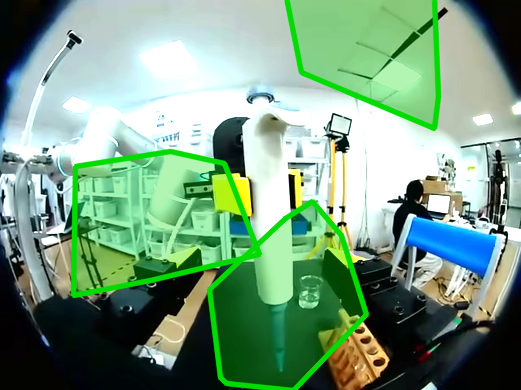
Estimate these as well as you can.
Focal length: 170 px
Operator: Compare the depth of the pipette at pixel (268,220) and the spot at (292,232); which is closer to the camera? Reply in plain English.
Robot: When the pipette at pixel (268,220) and the spot at (292,232) are compared by distance to the camera, the closer is the pipette at pixel (268,220).
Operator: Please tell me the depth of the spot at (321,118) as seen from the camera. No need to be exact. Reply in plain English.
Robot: In camera coordinates, the spot at (321,118) has a depth of 234 centimetres.
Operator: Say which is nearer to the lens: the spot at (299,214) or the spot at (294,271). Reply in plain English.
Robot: Measured from the camera, the closer of the spot at (299,214) and the spot at (294,271) is the spot at (294,271).
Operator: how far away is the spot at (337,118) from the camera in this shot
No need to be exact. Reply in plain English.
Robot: The spot at (337,118) sits 155 centimetres from the camera.
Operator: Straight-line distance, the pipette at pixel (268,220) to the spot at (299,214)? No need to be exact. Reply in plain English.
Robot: The segment joining the pipette at pixel (268,220) and the spot at (299,214) has a length of 218 centimetres.
